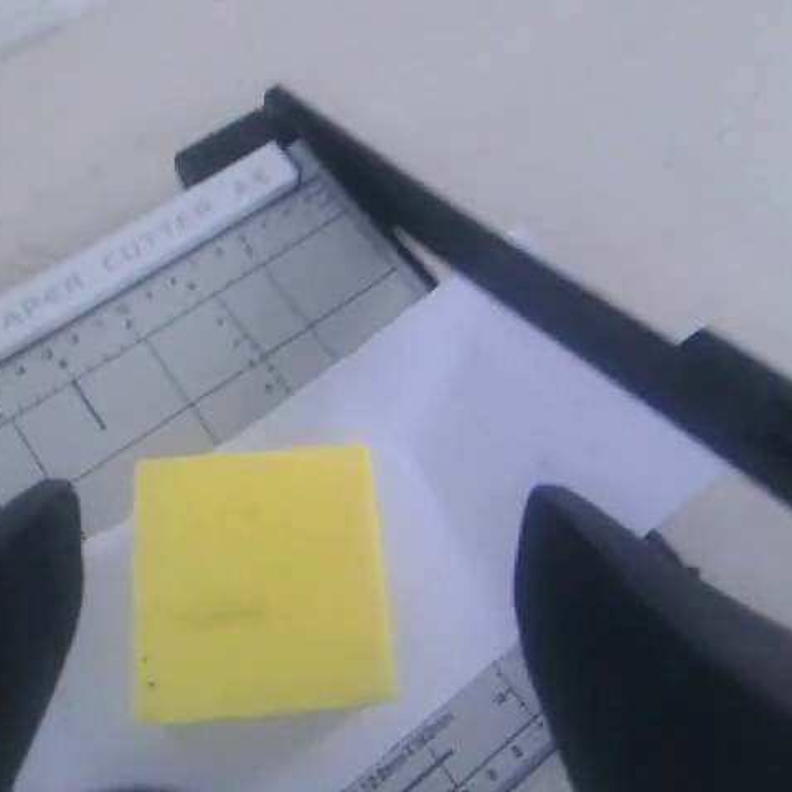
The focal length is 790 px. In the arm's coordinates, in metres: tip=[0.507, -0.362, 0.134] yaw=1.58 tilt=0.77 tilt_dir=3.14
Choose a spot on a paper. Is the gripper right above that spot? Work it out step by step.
Paper: pixel (471, 408)
Spot straight below the gripper: (291, 606)
Gap right in the image ≈ 0.061 m
Gap up in the image ≈ 0.072 m
Image right, in the arm's axes = (cos(yaw), sin(yaw)) = (cos(1.58), sin(1.58)) = (-0.009, 1.000)
Image up, in the arm's axes = (-sin(yaw), cos(yaw)) = (-1.000, -0.009)
Move = gap right * image right + gap up * image up = 0.061 * (-0.009, 1.000) + 0.072 * (-1.000, -0.009) = (-0.073, 0.060) m
Goal = tip + move = (0.507, -0.362) + (-0.073, 0.060) = (0.434, -0.302) m
Length of the move = sqrt((-0.073)^2 + 0.060^2) = 0.094 m
Lined up (within 0.02 m)? 0.094 >= 0.02, so no
